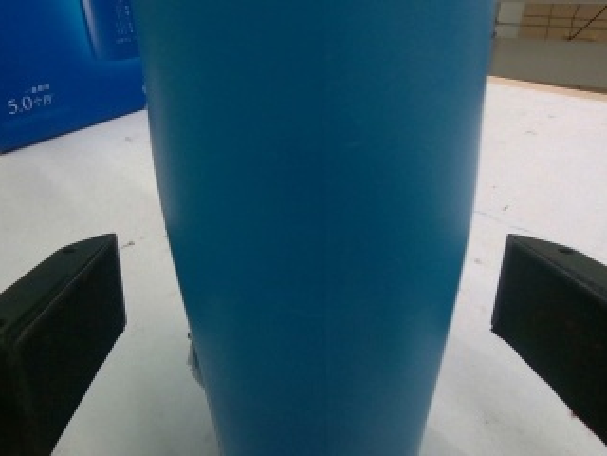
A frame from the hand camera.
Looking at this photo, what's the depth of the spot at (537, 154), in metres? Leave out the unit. 0.263
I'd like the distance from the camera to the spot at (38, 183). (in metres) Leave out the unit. 0.253
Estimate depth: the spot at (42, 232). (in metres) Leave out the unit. 0.207
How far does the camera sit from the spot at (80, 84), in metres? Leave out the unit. 0.313
